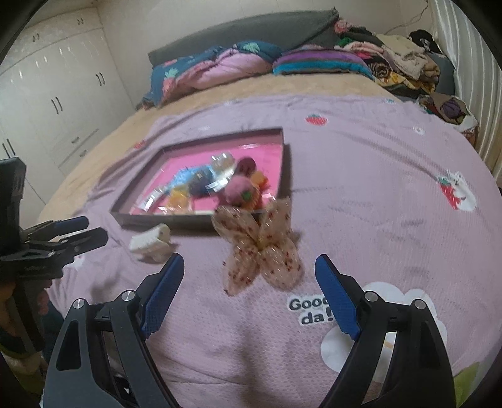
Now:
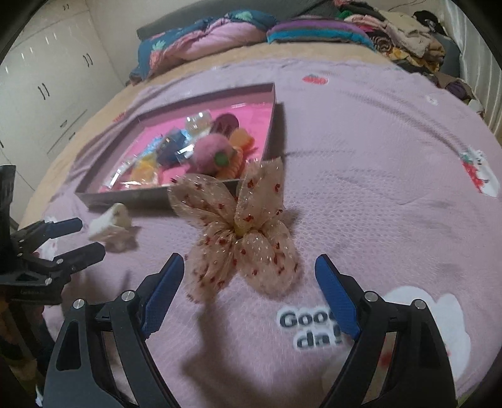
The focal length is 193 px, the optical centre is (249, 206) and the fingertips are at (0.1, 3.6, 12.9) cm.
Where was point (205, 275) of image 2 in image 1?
[237, 275]
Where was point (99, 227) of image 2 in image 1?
[143, 243]
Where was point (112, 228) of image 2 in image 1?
[158, 244]
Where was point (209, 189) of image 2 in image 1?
[242, 217]
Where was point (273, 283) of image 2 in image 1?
[284, 280]
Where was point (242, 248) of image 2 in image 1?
[263, 257]
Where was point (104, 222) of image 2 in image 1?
[150, 240]
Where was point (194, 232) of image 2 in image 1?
[229, 246]
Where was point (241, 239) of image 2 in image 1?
[262, 251]
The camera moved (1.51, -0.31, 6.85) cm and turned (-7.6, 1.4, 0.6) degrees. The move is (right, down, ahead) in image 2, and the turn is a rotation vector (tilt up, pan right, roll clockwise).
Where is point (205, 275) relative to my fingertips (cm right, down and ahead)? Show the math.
Same point in image 1: (237, 275)
Lens distortion: too large to triangulate
Depth by eye: about 13.1 cm
Right of the camera: about -3.1 cm
Down from the camera: about 5.0 cm
Offset = (right, down, depth) - fingertips = (-3.1, 5.0, 13.1) - (0.1, 3.6, 12.9) = (-3.2, 1.4, 0.2) cm
Is that point where the fingertips would close? maybe
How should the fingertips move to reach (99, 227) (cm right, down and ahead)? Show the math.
Same point in image 1: (143, 243)
Lens distortion: too large to triangulate
Depth by eye: about 15.8 cm
Right of the camera: about -15.8 cm
Down from the camera: about 2.2 cm
Offset = (right, down, depth) - fingertips = (-15.8, 2.2, 15.8) - (0.1, 3.6, 12.9) = (-15.9, -1.4, 2.9) cm
Is that point where the fingertips would close? no
